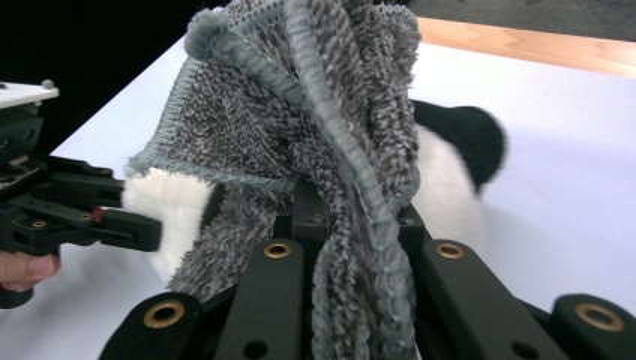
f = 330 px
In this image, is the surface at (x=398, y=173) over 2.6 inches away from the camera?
yes

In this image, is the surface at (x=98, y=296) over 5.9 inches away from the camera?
yes

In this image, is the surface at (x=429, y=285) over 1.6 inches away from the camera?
yes

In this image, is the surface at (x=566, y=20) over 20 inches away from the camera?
yes

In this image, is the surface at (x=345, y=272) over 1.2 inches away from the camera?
yes

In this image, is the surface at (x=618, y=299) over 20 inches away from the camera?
no

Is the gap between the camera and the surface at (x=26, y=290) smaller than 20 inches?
yes

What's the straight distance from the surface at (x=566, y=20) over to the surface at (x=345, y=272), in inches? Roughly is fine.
about 59 inches

